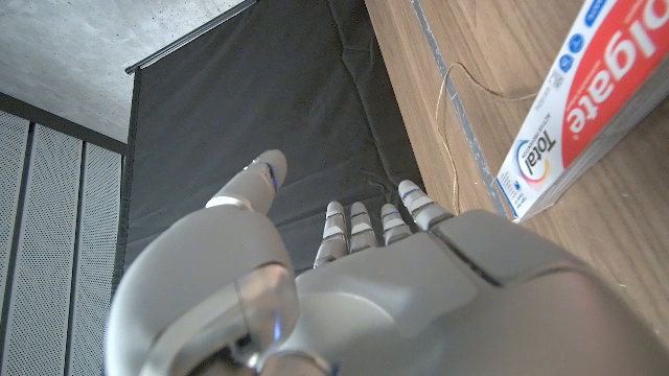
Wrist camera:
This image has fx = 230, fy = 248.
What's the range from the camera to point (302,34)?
Approx. 71.7 cm.

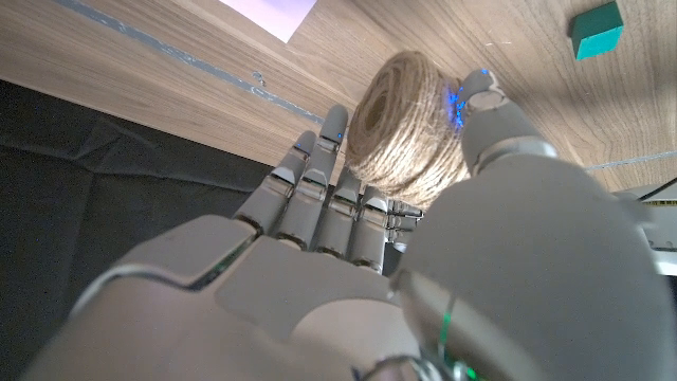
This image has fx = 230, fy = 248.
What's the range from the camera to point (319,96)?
Approx. 34.4 cm.

